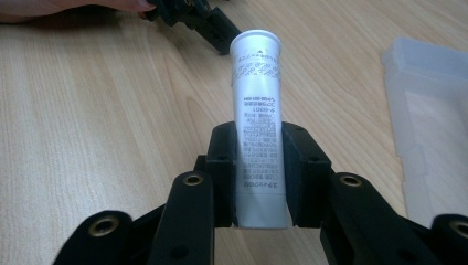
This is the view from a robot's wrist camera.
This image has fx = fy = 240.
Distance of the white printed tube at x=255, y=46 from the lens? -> 11.5 cm.
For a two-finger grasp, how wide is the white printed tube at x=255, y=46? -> 1.8 cm.
